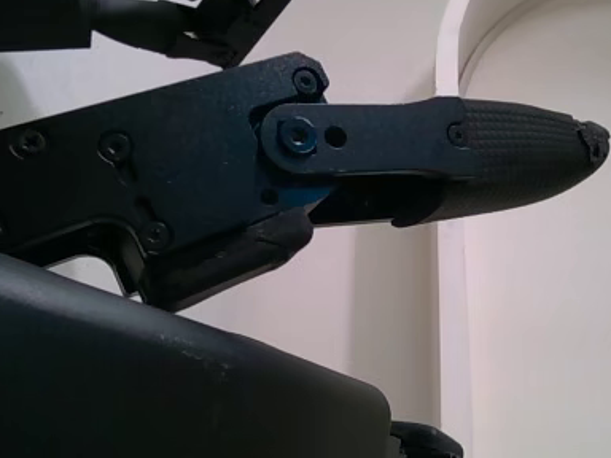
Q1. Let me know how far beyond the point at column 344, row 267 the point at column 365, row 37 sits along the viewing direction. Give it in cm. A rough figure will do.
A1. 18 centimeters

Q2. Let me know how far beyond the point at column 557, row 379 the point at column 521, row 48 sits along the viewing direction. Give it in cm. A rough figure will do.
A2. 26 centimeters

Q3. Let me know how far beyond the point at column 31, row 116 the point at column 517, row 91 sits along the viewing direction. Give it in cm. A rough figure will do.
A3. 76 centimeters

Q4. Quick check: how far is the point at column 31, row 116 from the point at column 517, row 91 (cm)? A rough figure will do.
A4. 95 centimeters

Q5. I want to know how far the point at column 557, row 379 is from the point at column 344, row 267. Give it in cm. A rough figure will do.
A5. 38 centimeters

